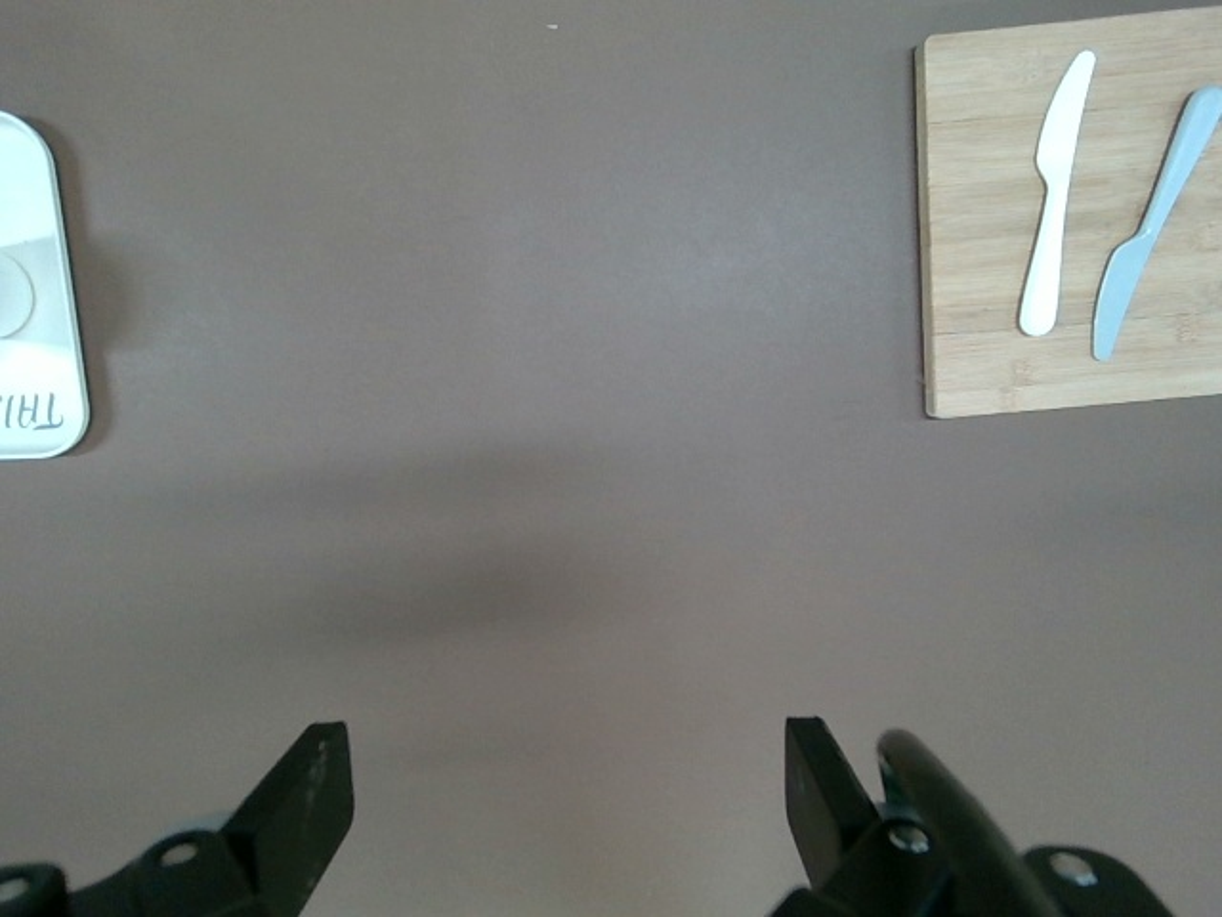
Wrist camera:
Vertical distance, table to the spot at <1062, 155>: 1.7 cm
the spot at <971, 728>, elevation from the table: 0.0 cm
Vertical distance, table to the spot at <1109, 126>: 1.6 cm
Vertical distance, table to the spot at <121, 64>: 0.0 cm
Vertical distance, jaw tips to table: 34.6 cm
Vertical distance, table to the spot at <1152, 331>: 1.6 cm
